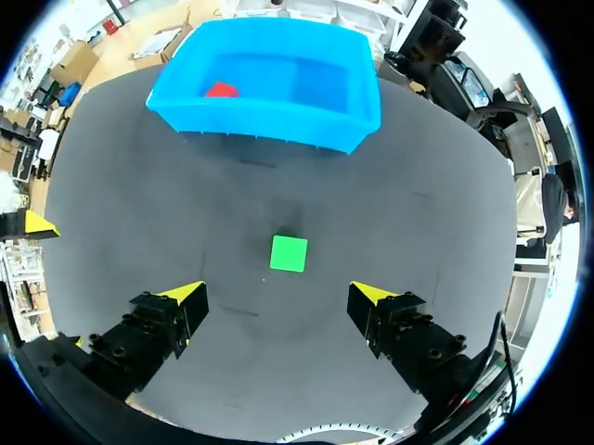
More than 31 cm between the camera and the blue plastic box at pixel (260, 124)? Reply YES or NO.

NO

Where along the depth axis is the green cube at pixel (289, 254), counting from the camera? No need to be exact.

16 cm

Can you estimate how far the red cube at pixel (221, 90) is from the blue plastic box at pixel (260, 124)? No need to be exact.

7 cm

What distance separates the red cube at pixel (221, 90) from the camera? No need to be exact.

18 cm

